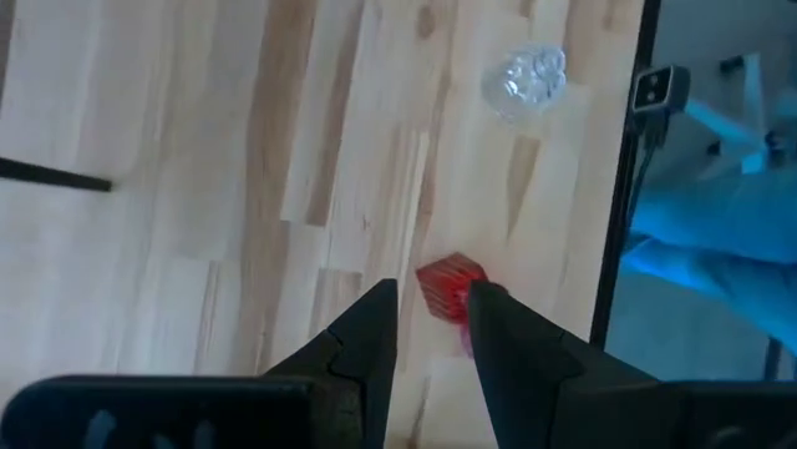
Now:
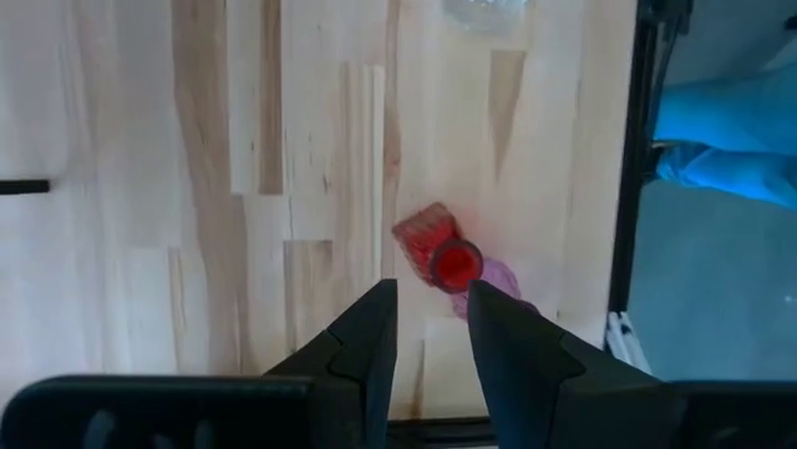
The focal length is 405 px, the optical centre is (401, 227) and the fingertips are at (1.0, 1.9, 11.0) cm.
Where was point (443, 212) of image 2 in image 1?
[463, 261]
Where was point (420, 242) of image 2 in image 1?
[441, 284]
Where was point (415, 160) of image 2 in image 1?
[444, 214]
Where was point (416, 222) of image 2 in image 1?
[438, 266]
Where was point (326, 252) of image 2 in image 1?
[355, 284]
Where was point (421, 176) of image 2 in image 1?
[446, 229]
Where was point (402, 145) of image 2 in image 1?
[435, 200]
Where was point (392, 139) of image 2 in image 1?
[428, 193]
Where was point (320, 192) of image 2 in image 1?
[359, 230]
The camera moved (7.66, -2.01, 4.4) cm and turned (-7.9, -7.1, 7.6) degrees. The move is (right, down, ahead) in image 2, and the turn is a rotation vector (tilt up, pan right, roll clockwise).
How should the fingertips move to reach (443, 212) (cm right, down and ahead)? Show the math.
In image 1: (463, 261)
Lens distortion: small
Without the rotation = (463, 261) rotated by (7.9, 7.1, -7.6) degrees = (516, 193)
Disparity in x = 516 - 443 = 73 px
Pixels from centre = 516 - 401 = 115 px
Depth = (focal length × move right - pixels from centre × move ahead) / disparity = (405 × 7.66 - 115 × 4.4) / 73 = (3102.3 - 506) / 73 = 2596.3 / 73 = 35.6 cm
Right of the camera = (x - centre x) × depth / focal length = (443 - 401) × 35.6 / 405 = 3.7 cm
Down from the camera = (y - centre y) × depth / focal length = (212 - 227) × 35.6 / 405 = -1.3 cm
From the fingertips = (right, down, depth) - fingertips = (3.7, -1.3, 35.6) - (1.0, 1.9, 11.0) = (2.7, -3.2, 24.6) cm
Would the fingertips close on that exact spot? no
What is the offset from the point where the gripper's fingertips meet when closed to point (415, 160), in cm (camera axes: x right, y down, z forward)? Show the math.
In image 1: (444, 214)
Lens distortion: small
Without the rotation = (444, 214) rotated by (7.9, 7.1, -7.6) degrees = (491, 147)
Disparity in x = 491 - 415 = 76 px
Pixels from centre = 491 - 401 = 90 px
Depth = (focal length × move right - pixels from centre × move ahead) / disparity = (405 × 7.66 - 90 × 4.4) / 76 = (3102.3 - 396) / 76 = 2706.3 / 76 = 35.6 cm
Right of the camera = (x - centre x) × depth / focal length = (415 - 401) × 35.6 / 405 = 1.2 cm
Down from the camera = (y - centre y) × depth / focal length = (160 - 227) × 35.6 / 405 = -5.9 cm
From the fingertips = (right, down, depth) - fingertips = (1.2, -5.9, 35.6) - (1.0, 1.9, 11.0) = (0.2, -7.8, 24.6) cm
Would the fingertips close on that exact spot? no
